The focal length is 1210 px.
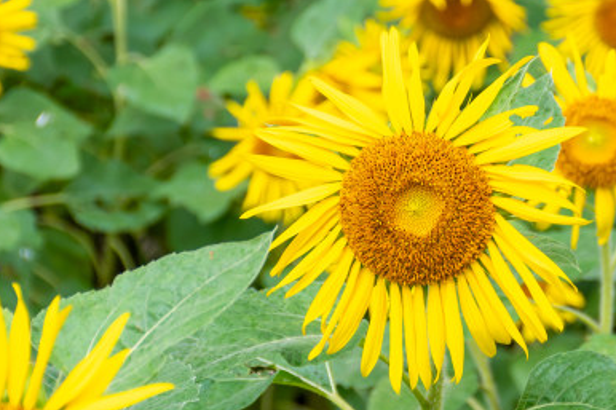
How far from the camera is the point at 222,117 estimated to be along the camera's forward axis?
8.98ft

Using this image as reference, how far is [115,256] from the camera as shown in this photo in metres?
2.89

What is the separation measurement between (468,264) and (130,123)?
170 cm

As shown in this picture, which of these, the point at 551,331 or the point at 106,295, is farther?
the point at 551,331

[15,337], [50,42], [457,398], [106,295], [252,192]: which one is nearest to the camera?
[15,337]

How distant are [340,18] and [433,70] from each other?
0.23m

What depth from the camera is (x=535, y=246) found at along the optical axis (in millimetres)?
1163

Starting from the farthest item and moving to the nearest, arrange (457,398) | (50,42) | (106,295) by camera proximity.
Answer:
(50,42), (457,398), (106,295)

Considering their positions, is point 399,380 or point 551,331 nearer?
point 399,380

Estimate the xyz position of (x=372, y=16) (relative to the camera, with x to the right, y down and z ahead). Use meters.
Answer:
(0.14, -0.41, 2.64)

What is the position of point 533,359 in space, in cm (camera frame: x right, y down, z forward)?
(39, 27, 206)

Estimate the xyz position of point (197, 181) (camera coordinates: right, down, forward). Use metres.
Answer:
(-0.23, -0.05, 2.57)

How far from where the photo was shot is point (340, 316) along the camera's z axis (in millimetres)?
1146

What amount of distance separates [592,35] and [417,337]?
1379 mm

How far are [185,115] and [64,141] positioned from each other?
9.8 inches

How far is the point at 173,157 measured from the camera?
283cm

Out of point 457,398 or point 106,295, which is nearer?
point 106,295

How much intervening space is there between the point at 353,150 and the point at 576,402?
1.11ft

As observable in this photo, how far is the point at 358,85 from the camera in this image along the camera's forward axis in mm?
2222

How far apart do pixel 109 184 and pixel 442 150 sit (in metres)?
1.66

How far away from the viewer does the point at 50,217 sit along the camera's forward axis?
2.93 meters

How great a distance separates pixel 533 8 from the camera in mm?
2677

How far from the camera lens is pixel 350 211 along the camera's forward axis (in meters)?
1.13
